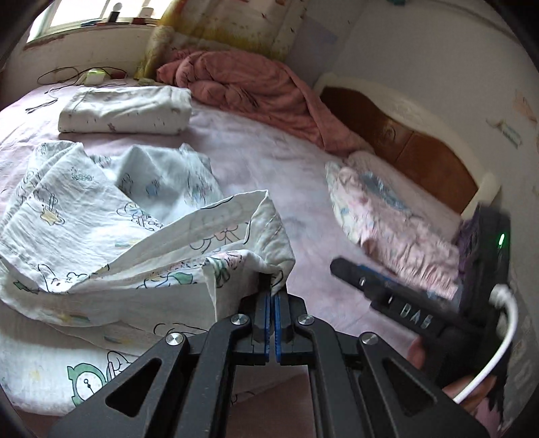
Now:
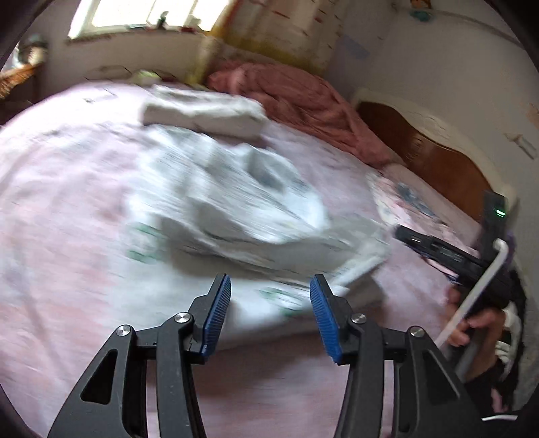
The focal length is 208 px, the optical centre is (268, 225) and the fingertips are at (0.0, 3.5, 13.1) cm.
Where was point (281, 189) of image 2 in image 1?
[171, 198]
